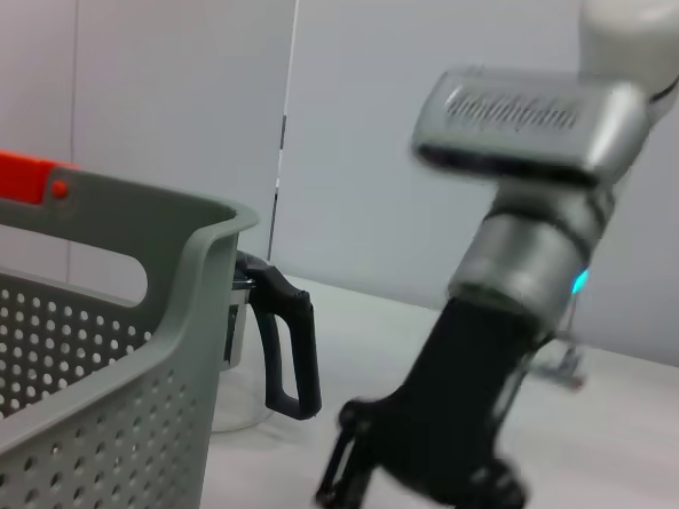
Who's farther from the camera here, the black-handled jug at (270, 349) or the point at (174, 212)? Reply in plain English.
Of the black-handled jug at (270, 349) and the point at (174, 212), the one farther from the camera is the black-handled jug at (270, 349).

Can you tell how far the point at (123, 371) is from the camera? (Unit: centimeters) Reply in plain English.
From the lens, the point at (123, 371) is about 21 cm away.

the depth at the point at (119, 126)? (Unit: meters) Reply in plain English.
Seen from the camera, the point at (119, 126) lies at a depth of 0.58 m.

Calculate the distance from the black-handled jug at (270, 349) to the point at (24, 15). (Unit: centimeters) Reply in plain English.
The distance from the black-handled jug at (270, 349) to the point at (24, 15) is 28 cm.

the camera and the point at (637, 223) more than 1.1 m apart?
no

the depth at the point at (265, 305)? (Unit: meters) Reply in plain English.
From the viewpoint of this photo, the point at (265, 305) is 0.48 m away.

